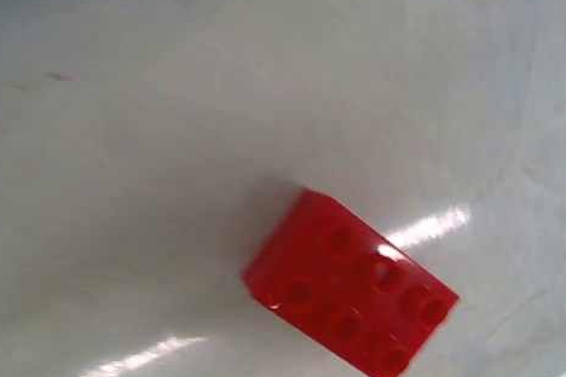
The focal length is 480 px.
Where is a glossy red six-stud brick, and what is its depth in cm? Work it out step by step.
Pixel: (350, 288)
Edge pixels: (311, 337), (386, 239)
Apparent size = sqrt((386 - 311)^2 + (337 - 239)^2) = 123 px
Actual size ≈ 3.1 cm
Depth = focal length * actual size / apparent size = 480 * 3.1 / 123 = 12.1 cm
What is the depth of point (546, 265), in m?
0.147
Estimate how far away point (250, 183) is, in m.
0.130
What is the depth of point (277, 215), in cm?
13.3
